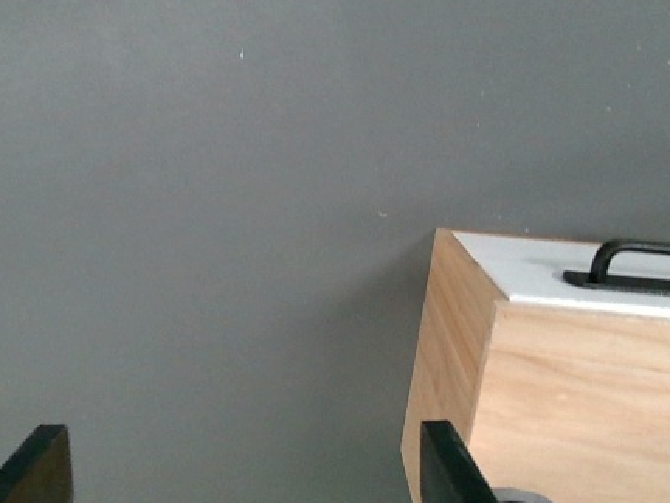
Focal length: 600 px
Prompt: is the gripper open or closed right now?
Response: it's open, with a wide gap between the two fingers.

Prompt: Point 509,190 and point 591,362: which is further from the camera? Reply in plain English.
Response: Checking point 509,190 against point 591,362, the farther from the camera turns out to be point 509,190.

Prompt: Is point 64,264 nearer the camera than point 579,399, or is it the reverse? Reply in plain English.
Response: In this photo, of point 64,264 and point 579,399, the one closer to the camera is point 579,399.

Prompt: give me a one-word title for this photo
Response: woodwork

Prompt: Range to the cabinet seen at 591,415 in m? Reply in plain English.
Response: In camera coordinates, the cabinet seen at 591,415 has a depth of 0.432 m.

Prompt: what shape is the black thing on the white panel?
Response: a raised bar with a bent end

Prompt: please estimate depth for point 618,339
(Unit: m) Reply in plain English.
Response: The distance between the lens and point 618,339 is 0.415 m.

